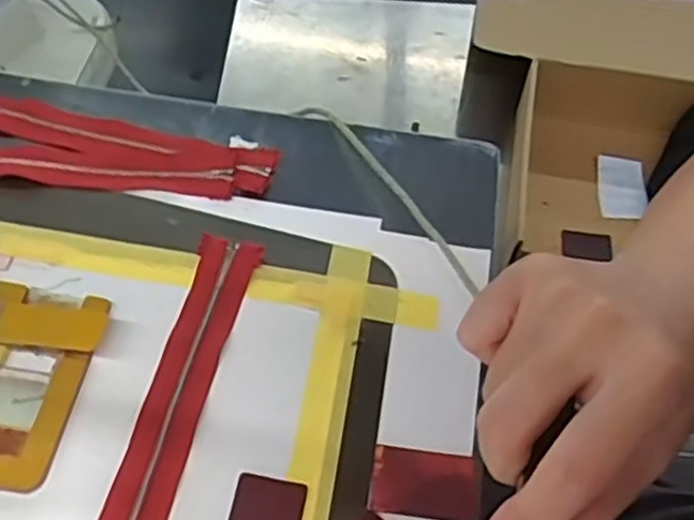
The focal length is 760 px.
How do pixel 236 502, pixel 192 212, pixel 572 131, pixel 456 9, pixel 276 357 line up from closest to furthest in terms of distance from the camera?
1. pixel 236 502
2. pixel 276 357
3. pixel 192 212
4. pixel 572 131
5. pixel 456 9

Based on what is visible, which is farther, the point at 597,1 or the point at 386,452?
the point at 597,1

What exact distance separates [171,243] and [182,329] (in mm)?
64

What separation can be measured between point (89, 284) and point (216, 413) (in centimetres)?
11.5

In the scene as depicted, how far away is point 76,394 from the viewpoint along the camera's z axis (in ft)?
1.322

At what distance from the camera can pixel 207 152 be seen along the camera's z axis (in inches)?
20.00

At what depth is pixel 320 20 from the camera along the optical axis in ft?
3.507

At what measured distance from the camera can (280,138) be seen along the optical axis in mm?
520

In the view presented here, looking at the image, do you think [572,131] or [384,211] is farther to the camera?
[572,131]

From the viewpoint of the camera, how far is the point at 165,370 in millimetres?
415

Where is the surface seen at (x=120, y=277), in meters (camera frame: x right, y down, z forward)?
(-0.135, 0.010, 0.447)

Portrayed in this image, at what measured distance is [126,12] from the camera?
1.932 metres

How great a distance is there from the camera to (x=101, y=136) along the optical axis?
0.515 metres

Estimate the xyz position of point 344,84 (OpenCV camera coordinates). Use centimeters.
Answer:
(-0.3, -21.6, 93.9)

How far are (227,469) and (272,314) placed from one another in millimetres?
95

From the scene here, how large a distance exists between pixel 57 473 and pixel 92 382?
5.2cm

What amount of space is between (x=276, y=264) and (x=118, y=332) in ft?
0.327

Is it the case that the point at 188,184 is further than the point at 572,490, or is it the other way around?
the point at 188,184

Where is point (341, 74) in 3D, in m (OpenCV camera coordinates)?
(-0.007, -0.230, 0.947)

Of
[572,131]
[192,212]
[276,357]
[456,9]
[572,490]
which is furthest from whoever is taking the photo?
[456,9]

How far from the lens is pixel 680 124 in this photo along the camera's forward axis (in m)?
0.844

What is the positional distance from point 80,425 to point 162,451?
1.82 inches

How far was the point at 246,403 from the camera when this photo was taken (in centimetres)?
40.3
